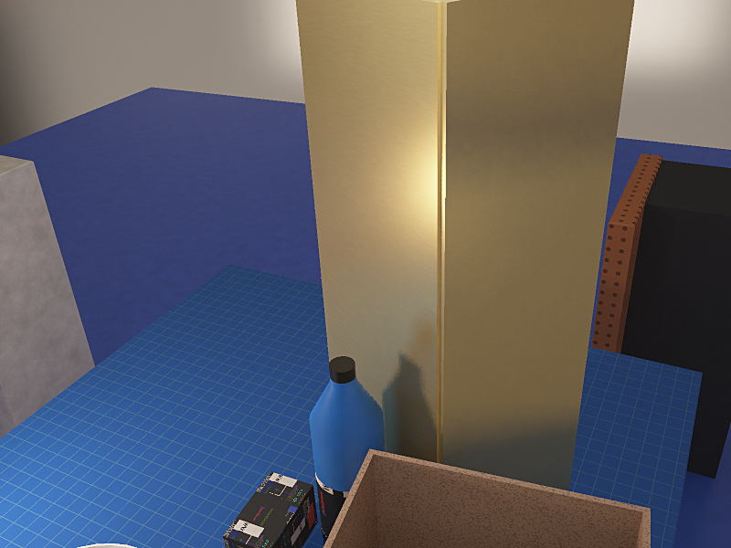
Where along the depth axis is the bottle near (342, 437), counting from the camera? -> 31.7 in
The surface at (388, 236) vs the surface at (530, 45): is the first one nearer the camera? True or false? -> False
Depth to the surface at (253, 509), please. -> 36.7 in
In this picture, how far from the camera is the surface at (426, 502)? -> 32.0 in
The bottle near (342, 437) from the surface at (253, 509), distance? -> 8.4 in
Which one is closer up, the surface at (427, 82) or the surface at (435, 458)? -> The surface at (427, 82)
From where this photo was taken, how far away is the surface at (243, 219)? -> 156.9 in
